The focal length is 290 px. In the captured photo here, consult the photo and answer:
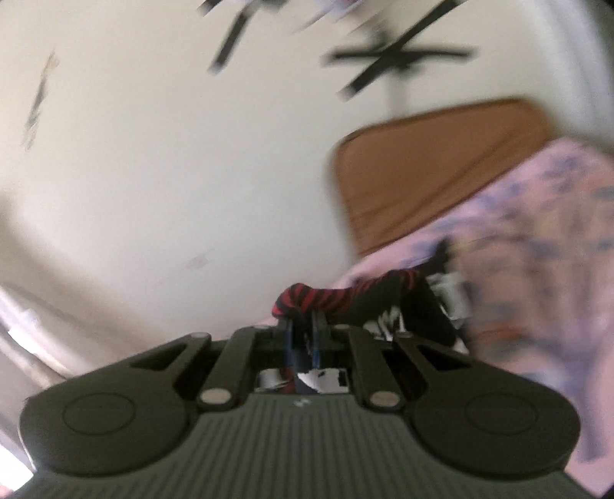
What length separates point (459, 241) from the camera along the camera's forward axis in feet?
1.12

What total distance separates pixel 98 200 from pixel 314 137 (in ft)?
1.48

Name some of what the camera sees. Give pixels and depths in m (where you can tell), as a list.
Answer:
- tabletop [172,154]: 0.419 m
- sock [345,299]
- brown mat [441,169]: 0.407 m
- pink cloth [537,238]: 0.251 m

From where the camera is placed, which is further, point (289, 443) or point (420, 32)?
point (420, 32)

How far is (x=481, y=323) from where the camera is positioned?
264mm

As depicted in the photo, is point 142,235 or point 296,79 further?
point 142,235

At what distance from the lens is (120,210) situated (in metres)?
0.49

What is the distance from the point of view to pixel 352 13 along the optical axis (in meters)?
0.27

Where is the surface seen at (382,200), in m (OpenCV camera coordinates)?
(0.128, -0.080, 0.461)

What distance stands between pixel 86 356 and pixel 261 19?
3.252ft

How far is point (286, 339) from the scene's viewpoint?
9.5 centimetres

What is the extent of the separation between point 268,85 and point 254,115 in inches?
2.03

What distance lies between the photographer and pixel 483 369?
5.9cm

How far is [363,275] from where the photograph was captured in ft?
1.47

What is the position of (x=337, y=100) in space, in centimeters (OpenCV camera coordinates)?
(4.4, -21.1, 36.6)

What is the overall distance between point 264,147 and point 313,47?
17.3 centimetres

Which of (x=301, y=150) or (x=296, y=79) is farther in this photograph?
(x=301, y=150)

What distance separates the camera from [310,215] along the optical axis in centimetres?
50.8
